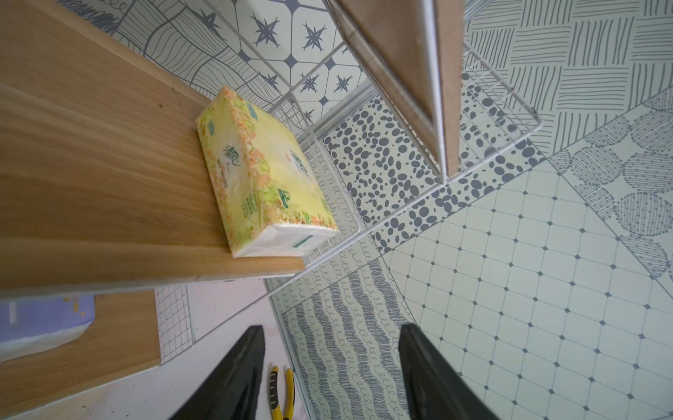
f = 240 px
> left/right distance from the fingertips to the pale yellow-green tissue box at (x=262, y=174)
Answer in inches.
1.9 inches to the left
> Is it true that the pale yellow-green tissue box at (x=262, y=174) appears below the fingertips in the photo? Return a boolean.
false
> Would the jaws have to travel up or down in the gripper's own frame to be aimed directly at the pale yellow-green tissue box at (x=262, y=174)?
up
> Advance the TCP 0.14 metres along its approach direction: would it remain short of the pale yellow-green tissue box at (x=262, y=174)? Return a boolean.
false
